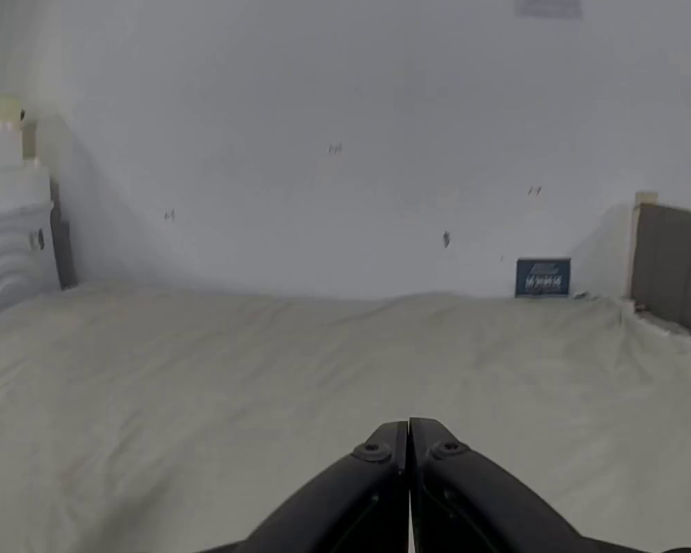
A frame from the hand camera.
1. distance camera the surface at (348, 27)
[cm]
106.3cm
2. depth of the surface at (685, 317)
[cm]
64.4cm
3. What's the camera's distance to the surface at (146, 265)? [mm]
1443mm
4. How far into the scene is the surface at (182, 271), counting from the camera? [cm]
140.5cm
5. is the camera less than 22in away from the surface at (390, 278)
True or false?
False
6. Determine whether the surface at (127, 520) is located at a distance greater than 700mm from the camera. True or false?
False
